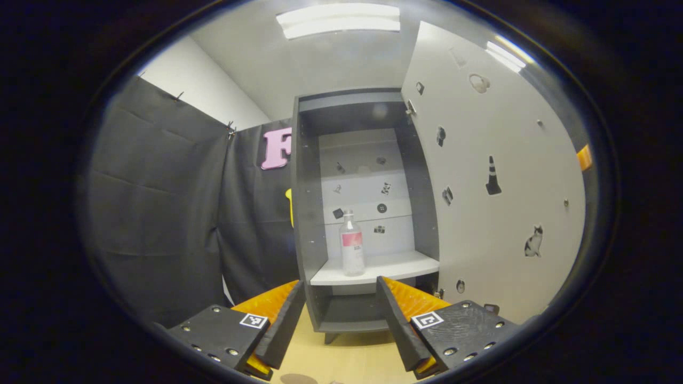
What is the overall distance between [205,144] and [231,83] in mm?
1775

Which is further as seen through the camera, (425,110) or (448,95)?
(425,110)

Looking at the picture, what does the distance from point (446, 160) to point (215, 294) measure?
4.731ft

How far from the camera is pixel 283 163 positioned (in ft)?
3.70

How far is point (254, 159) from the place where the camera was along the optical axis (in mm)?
1167

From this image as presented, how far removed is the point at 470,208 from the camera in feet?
0.81

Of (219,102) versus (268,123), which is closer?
(268,123)

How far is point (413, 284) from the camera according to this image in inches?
23.98

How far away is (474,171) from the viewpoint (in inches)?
8.89

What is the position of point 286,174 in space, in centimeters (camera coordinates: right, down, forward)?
(-35.8, -15.0, 109.7)

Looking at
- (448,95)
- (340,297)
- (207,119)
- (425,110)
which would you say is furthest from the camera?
(207,119)

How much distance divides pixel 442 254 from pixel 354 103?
2.014ft

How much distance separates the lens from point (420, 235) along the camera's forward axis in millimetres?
584

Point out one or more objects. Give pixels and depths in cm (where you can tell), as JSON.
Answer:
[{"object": "cabinet door", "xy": [496, 176]}, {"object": "grey cabinet", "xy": [308, 213], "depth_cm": 52.4}, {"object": "white shelf", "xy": [395, 265], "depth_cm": 49.3}, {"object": "clear bottle", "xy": [352, 242]}]

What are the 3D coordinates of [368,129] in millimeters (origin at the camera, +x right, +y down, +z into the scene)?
(146, -377, 813)

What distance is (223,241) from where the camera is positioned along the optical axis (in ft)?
3.18

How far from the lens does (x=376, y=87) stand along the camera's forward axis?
519 millimetres

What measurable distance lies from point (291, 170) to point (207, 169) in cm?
104.2
